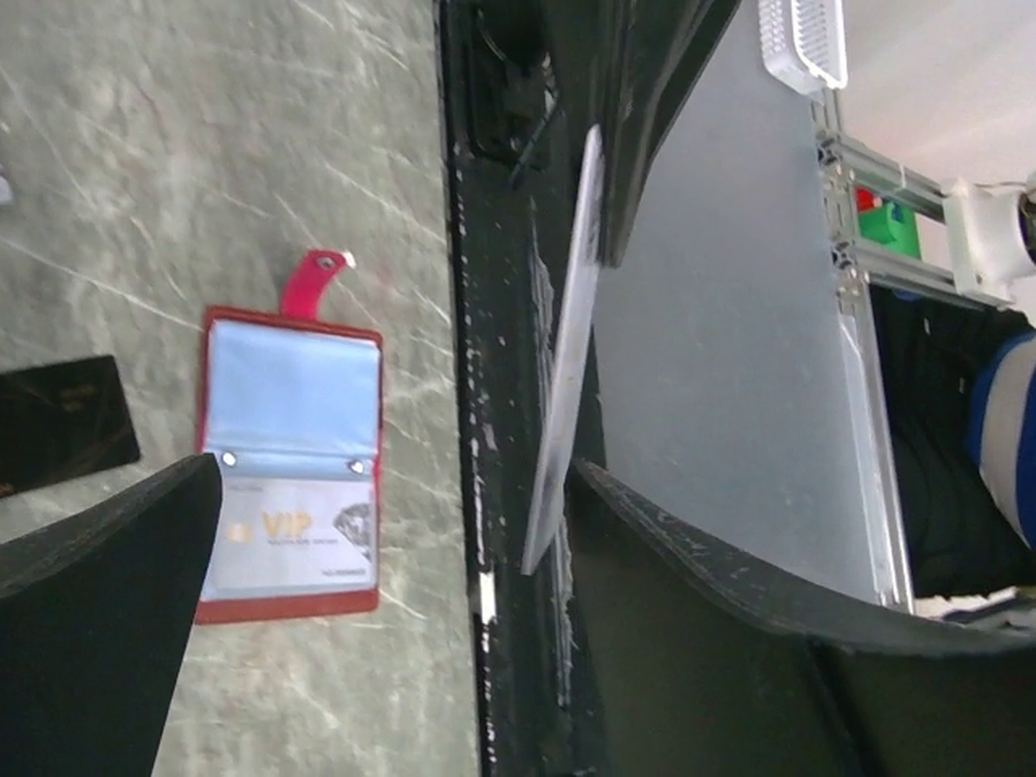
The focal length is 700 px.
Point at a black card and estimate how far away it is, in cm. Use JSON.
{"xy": [23, 429], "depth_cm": 30.7}
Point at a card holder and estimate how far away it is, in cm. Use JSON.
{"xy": [290, 428], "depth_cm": 37.0}
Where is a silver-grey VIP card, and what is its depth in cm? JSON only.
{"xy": [298, 525], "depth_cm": 36.2}
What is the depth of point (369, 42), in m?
0.45
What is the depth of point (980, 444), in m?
1.00
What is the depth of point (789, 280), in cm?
68.9
